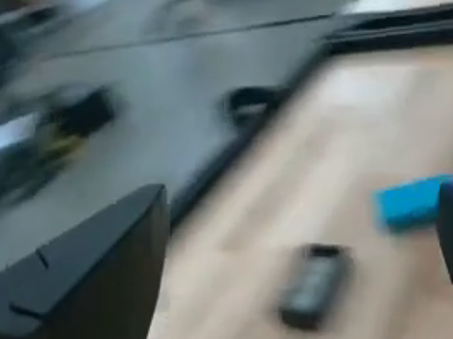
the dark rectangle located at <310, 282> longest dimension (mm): 65
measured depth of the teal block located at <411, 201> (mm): 400
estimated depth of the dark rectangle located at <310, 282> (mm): 373
